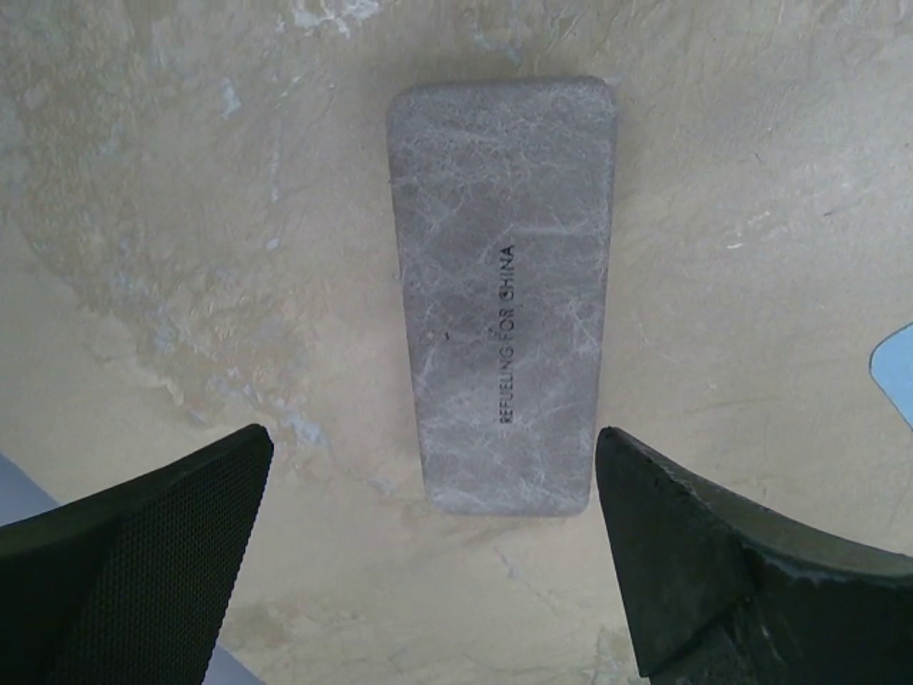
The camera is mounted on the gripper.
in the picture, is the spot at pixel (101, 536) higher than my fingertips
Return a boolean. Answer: False.
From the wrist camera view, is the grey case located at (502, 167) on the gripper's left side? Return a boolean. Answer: False
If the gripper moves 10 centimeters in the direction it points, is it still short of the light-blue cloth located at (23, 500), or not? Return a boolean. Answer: False
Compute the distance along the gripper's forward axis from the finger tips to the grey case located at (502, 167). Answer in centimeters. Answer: Roughly 6.4 centimeters.
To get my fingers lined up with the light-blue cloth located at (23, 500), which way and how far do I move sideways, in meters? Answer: 0.222 meters to the left.
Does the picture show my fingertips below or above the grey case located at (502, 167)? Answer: Below.
